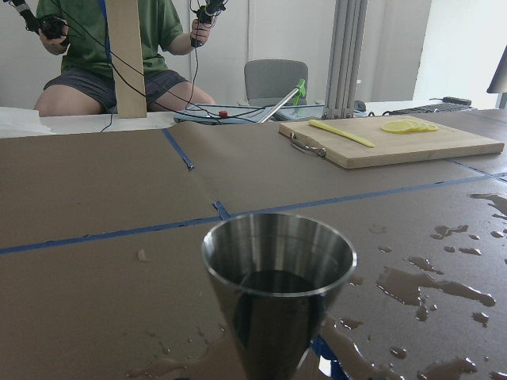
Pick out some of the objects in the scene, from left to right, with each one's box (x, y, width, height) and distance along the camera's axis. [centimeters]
- stainless steel cup: [202, 214, 154, 166]; 13.8 cm
- gray chair: [244, 59, 64, 48]; 246.5 cm
- wooden cutting board: [279, 116, 225, 53]; 58.3 cm
- yellow knife: [307, 120, 68, 27]; 70.7 cm
- yellow lemon slice: [381, 120, 57, 14]; 69.9 cm

